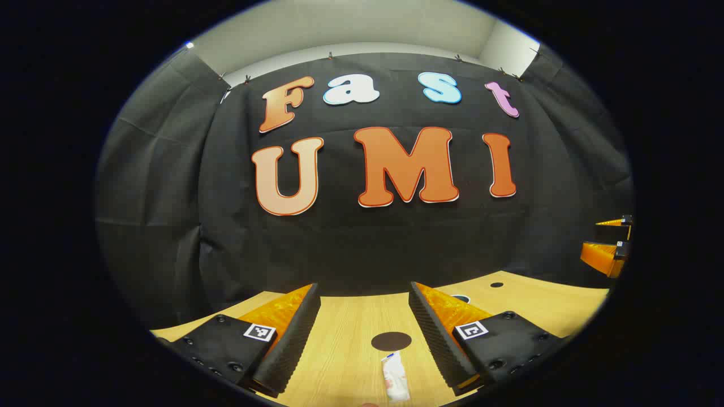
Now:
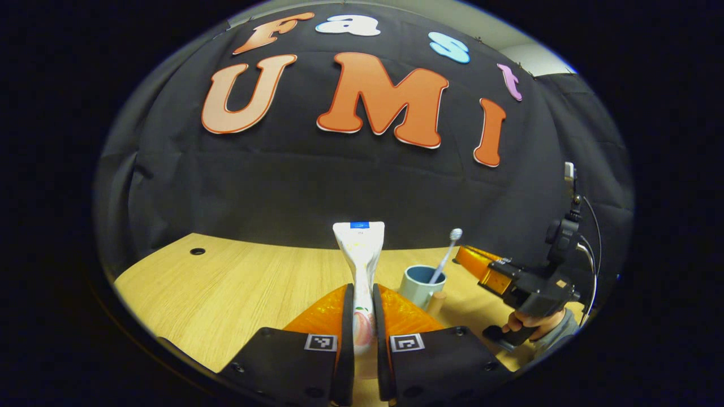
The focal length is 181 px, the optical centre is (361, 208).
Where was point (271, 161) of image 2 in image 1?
[330, 234]
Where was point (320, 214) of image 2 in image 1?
[375, 269]
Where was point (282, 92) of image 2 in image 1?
[322, 175]
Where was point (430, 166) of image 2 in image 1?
[455, 215]
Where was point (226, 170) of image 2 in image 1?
[293, 243]
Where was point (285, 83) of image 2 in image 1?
[322, 167]
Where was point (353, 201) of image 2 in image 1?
[400, 257]
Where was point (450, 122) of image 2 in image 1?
[462, 170]
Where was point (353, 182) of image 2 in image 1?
[397, 241]
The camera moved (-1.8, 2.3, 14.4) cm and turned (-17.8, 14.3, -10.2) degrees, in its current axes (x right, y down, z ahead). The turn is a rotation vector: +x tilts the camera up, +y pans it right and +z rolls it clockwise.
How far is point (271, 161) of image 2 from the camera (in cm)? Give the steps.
Match in image 1: (330, 234)
Lens distortion: too large to triangulate
Depth by eye ≈ 41.3 cm
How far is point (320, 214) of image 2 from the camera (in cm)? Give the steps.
Match in image 1: (375, 269)
Lens distortion: too large to triangulate
Depth by eye ≈ 50.0 cm
